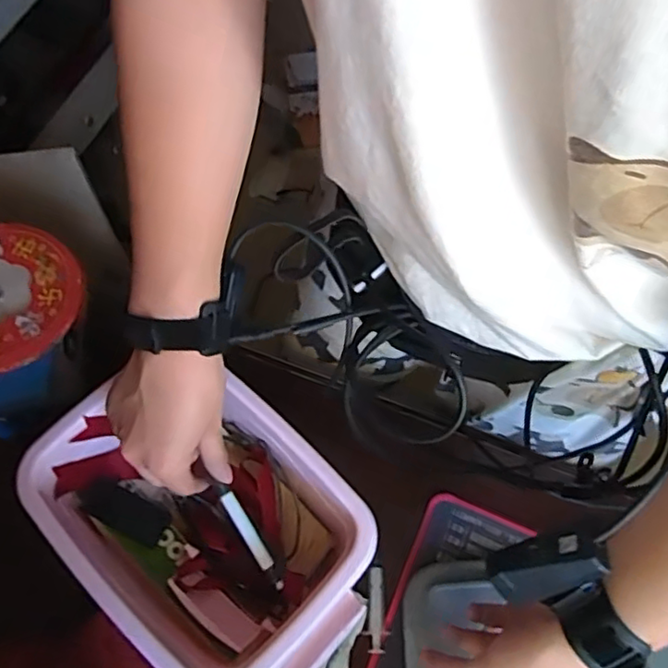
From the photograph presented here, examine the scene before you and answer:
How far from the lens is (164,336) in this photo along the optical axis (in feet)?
1.246

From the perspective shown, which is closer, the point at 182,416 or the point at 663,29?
the point at 663,29

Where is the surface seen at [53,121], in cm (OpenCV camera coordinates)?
(-61.9, -46.6, 135.9)

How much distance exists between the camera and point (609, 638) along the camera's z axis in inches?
13.47

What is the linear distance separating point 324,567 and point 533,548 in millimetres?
221

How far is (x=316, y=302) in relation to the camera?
0.660 meters

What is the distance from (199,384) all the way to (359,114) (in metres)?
0.209

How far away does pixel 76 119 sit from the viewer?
55.43 inches

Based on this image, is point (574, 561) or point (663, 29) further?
point (574, 561)

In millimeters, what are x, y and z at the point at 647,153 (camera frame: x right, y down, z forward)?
(108, -62, 213)

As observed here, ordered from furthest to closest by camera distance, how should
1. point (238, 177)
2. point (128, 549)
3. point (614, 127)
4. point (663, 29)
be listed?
point (128, 549), point (238, 177), point (614, 127), point (663, 29)

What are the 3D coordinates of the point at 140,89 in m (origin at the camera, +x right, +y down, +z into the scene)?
(-0.112, -0.140, 0.357)

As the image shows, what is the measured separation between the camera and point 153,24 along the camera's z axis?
339 millimetres

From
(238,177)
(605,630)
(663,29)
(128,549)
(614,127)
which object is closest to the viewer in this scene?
(663,29)

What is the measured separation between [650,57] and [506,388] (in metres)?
0.377

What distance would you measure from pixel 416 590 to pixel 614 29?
0.469 m

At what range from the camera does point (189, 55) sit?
0.351 metres

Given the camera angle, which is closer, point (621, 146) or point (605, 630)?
point (621, 146)

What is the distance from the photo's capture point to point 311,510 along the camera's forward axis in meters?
0.546

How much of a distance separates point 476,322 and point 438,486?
0.812 ft

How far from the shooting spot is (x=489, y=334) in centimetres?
39.7

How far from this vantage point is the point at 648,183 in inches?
8.86

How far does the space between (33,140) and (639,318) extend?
1.359 metres
